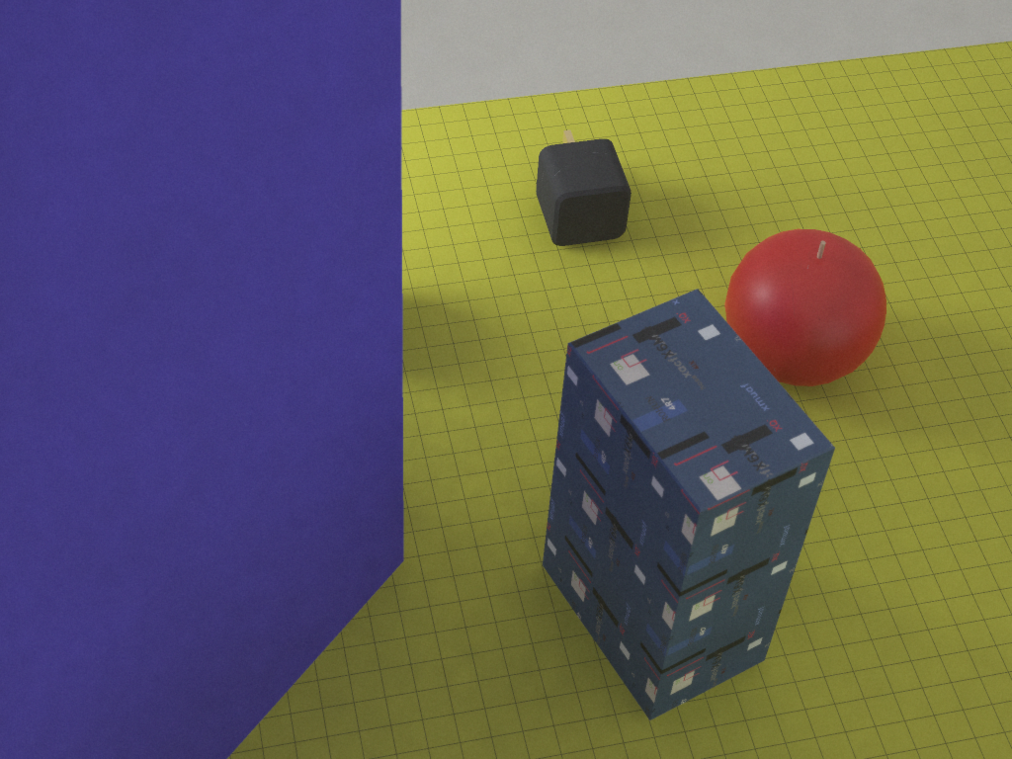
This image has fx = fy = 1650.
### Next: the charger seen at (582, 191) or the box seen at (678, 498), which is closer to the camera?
The box.

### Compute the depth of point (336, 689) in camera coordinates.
Around 29.0 in.

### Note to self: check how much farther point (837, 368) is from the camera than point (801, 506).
Around 6.7 in.

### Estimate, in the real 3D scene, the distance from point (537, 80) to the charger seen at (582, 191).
Around 59.0 in.

